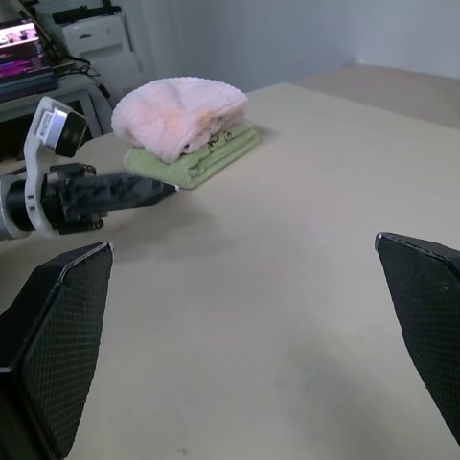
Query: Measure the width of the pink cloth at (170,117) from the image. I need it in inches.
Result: 6.1 inches
